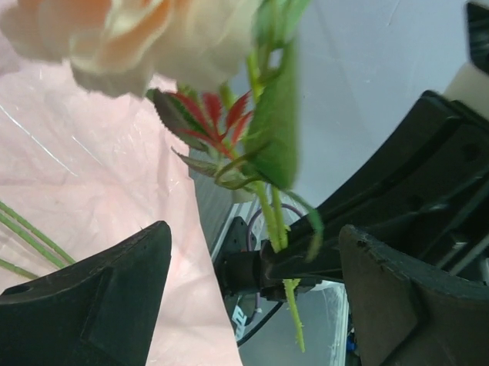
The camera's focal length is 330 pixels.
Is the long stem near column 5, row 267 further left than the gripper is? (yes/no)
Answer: yes
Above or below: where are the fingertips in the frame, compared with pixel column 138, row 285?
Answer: The fingertips appear above pixel column 138, row 285 in the frame.
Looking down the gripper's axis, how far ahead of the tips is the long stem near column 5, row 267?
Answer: 41 millimeters ahead.
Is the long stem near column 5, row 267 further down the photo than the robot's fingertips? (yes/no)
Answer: Yes.
